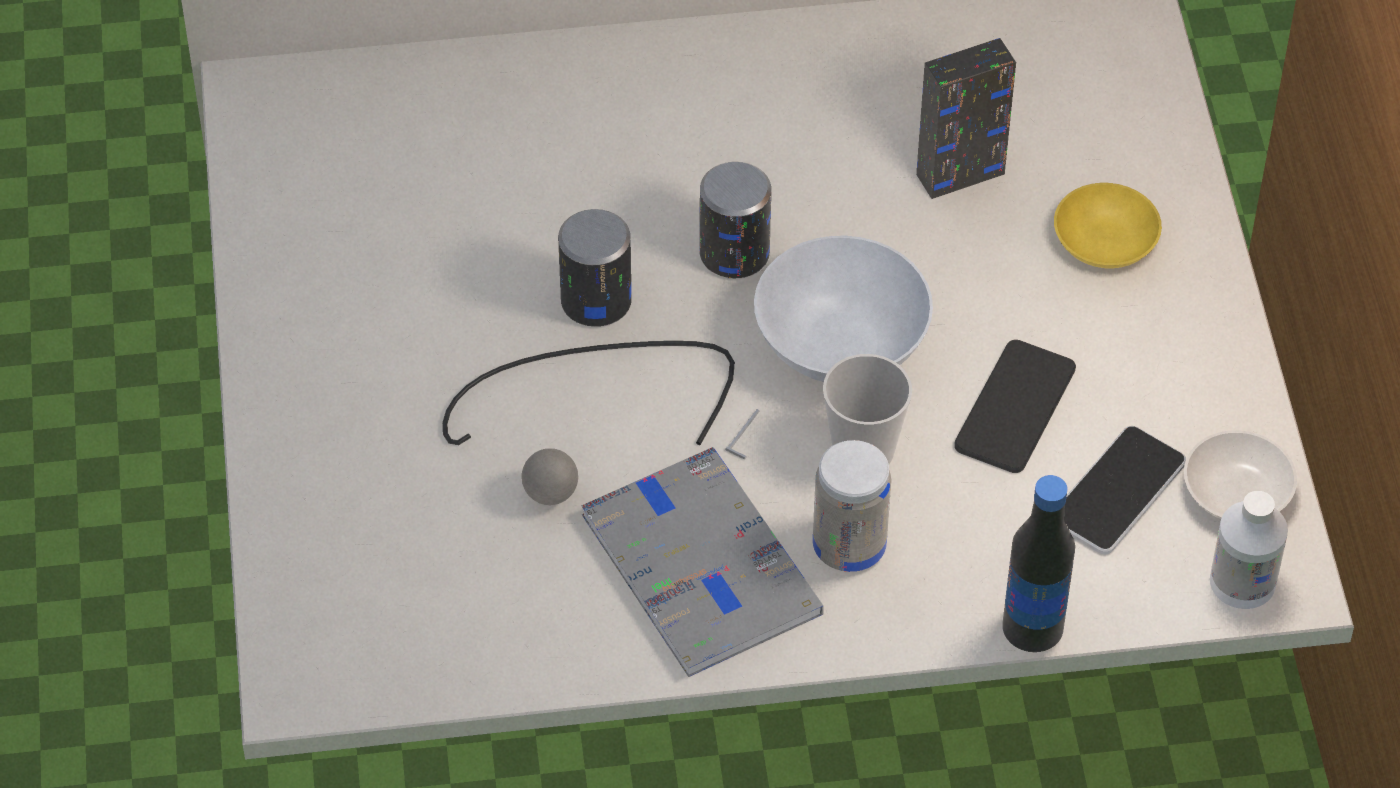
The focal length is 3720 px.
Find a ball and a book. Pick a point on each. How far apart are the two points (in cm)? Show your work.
Ball: pixel (549, 476), depth ≈ 368.7 cm
Book: pixel (701, 561), depth ≈ 366.8 cm
Difference in the image plane ≈ 17.2 cm
Depth difference = 368.7 - 366.8 = 1.9 cm
Distance = sqrt(difference in the image plane^2 + depth difference^2) = sqrt(17.2^2 + 1.9^2) = 17.3 cm
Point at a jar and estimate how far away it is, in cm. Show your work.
Pixel: (851, 506)
Edge pixels: (814, 504), (888, 507)
Size in pixels = sqrt((888 - 814)^2 + (507 - 504)^2) = 74 px
Real size ≈ 7.3 cm
Distance = focal length * real size / size in pixels = 3720 * 7.3 / 74 = 367.0 cm
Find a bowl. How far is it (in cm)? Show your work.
Pixel: (1107, 225)
Edge pixels: (1054, 225), (1161, 225)
Size in pixels = 1161 - 1054 = 107 px
Real size ≈ 11.2 cm
Distance = focal length * real size / size in pixels = 3720 * 11.2 / 107 = 389.4 cm
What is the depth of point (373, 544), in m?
3.699
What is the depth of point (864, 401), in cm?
376.1
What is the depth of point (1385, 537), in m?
4.110
